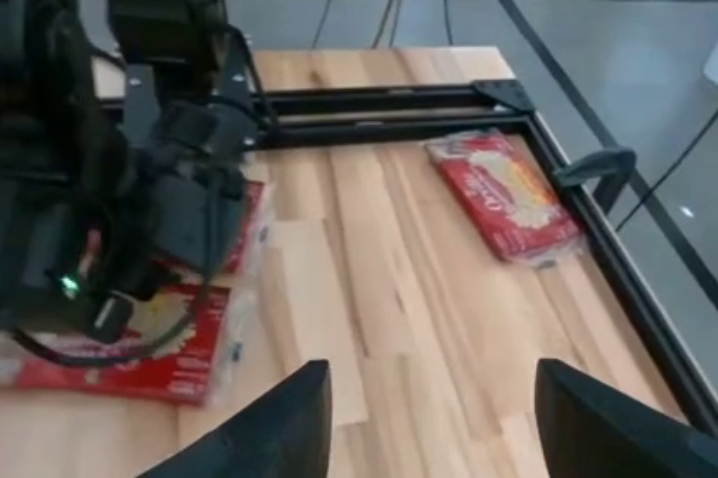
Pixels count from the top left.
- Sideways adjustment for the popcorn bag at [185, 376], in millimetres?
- left 157 mm
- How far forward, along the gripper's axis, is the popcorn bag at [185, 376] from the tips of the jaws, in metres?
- 0.264 m
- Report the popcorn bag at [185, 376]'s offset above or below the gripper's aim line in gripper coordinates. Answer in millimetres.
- down 151 mm
